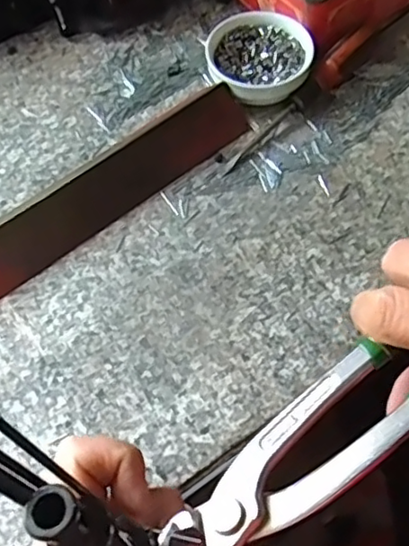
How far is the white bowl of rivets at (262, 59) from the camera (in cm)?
43.1
